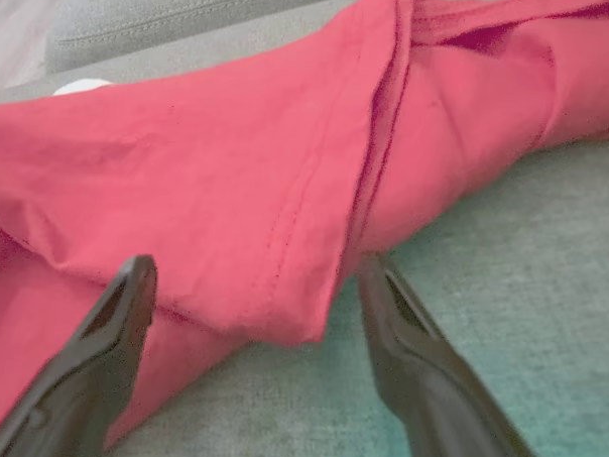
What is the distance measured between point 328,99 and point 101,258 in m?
0.09

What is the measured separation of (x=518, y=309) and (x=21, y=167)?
0.16m

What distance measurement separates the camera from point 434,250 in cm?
14.0

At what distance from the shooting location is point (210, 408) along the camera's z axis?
0.386ft

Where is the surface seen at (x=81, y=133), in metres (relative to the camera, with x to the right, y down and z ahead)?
(-0.080, -0.034, 0.170)

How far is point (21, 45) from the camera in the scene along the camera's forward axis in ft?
4.45

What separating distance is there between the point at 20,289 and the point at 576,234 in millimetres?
162

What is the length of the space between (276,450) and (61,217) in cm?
10.1

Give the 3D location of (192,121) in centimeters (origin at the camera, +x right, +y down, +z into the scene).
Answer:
(-4.1, -3.9, 17.6)

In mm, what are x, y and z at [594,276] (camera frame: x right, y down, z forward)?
(70, 12, 127)

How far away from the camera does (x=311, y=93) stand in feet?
0.56

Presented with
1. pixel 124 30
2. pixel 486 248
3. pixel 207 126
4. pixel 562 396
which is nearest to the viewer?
pixel 562 396

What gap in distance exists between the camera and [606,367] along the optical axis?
0.11 metres

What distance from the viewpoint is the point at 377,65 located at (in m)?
0.16

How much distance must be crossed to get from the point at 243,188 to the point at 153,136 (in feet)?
0.16

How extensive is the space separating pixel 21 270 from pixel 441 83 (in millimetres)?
146

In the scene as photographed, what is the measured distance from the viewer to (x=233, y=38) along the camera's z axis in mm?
267

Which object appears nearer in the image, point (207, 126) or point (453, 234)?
point (453, 234)

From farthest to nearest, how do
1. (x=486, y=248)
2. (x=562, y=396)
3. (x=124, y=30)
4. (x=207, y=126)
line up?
1. (x=124, y=30)
2. (x=207, y=126)
3. (x=486, y=248)
4. (x=562, y=396)

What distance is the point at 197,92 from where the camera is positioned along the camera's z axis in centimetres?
18.4

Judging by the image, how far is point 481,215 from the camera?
146 mm

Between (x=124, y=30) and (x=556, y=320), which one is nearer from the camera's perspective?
(x=556, y=320)
